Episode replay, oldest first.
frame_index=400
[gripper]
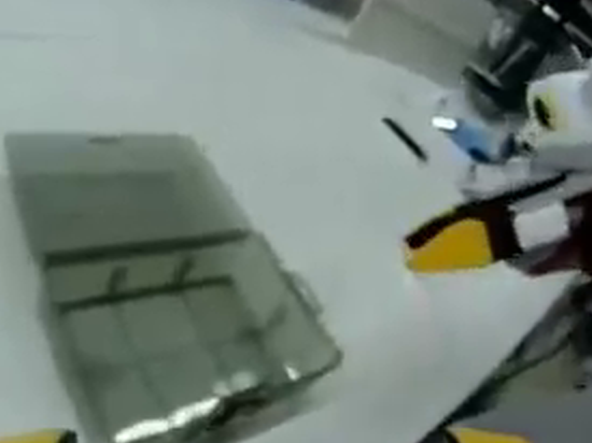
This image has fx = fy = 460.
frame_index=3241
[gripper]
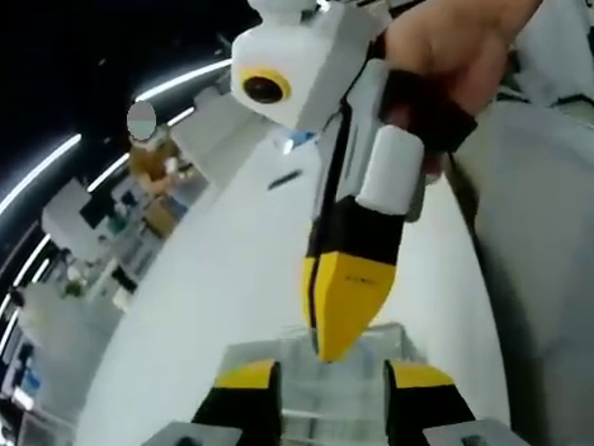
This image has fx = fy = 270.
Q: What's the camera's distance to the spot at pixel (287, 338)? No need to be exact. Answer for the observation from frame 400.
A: 31 cm
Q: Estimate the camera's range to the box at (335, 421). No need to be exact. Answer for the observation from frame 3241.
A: 21 cm
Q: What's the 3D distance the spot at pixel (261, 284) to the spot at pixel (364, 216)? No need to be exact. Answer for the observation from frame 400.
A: 24 cm
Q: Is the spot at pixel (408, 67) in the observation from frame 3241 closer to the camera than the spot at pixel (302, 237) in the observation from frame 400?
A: yes
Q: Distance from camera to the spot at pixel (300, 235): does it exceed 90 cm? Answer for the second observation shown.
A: no
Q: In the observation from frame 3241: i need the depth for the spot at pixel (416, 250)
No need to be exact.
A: 31 cm
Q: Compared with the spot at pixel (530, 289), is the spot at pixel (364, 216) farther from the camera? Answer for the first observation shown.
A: no
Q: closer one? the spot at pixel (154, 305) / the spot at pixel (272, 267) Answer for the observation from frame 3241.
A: the spot at pixel (272, 267)
